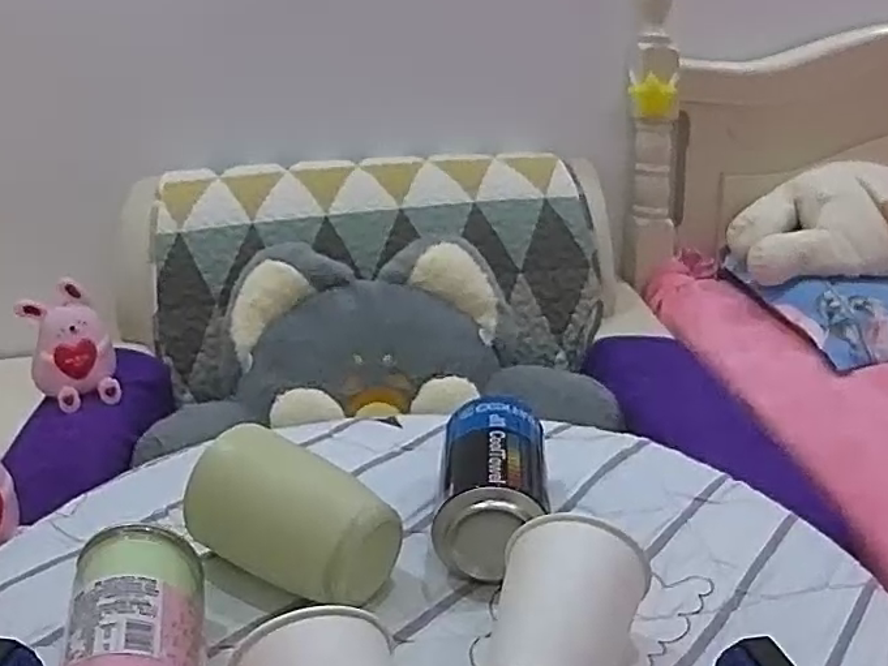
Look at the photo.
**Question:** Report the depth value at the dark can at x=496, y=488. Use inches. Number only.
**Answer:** 16.1

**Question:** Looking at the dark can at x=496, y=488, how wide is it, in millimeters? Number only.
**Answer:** 57

